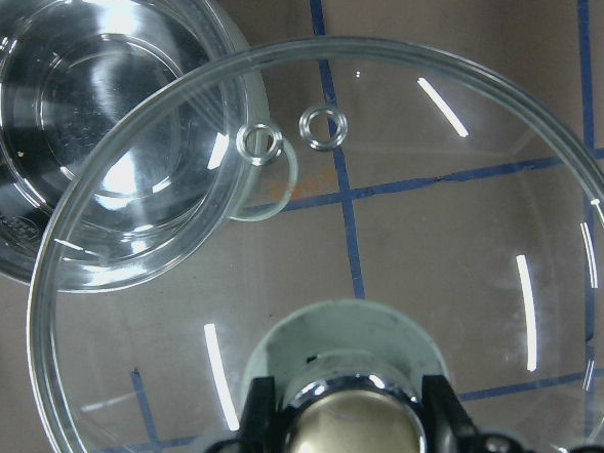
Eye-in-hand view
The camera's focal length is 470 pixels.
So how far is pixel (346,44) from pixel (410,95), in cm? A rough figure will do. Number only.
29
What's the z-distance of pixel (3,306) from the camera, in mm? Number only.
488
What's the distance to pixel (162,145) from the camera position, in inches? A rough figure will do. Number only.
16
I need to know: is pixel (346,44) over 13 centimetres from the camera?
yep
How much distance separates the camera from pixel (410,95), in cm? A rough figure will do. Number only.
44
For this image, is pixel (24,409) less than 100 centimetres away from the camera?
yep
